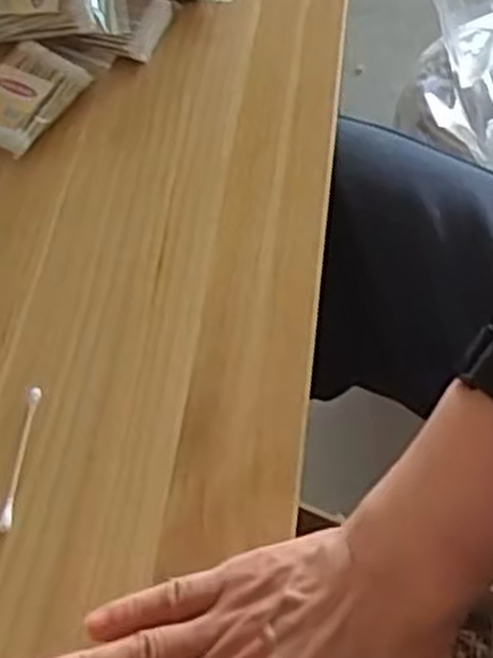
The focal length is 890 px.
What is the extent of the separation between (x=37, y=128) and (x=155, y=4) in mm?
126

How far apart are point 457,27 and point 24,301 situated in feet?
2.482

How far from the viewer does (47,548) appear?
404mm

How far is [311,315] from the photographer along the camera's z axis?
1.533ft

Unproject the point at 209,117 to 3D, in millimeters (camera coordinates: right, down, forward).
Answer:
(-23, -131, 544)

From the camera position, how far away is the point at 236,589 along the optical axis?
0.369m

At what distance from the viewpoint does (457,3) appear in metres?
1.022

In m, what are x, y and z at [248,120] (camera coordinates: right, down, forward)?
(0.001, -0.128, 0.539)

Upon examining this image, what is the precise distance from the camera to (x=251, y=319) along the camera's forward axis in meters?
0.465

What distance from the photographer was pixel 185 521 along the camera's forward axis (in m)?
0.415

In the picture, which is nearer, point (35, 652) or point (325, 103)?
point (35, 652)

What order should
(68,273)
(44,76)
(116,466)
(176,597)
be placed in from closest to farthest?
(176,597), (116,466), (68,273), (44,76)

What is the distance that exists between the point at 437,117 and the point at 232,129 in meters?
0.464

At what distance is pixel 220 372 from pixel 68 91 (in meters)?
0.213

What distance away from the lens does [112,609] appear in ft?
1.223

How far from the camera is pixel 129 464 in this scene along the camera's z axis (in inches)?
16.73

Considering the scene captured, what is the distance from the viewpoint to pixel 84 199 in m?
0.506

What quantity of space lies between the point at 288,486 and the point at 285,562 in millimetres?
61

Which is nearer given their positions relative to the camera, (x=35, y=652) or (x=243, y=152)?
(x=35, y=652)

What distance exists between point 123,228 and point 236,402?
5.02 inches

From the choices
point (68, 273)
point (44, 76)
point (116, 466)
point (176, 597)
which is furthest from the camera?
point (44, 76)

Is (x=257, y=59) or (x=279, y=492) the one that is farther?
(x=257, y=59)

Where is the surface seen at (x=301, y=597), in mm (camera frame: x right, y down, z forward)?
(21, 104, 352)
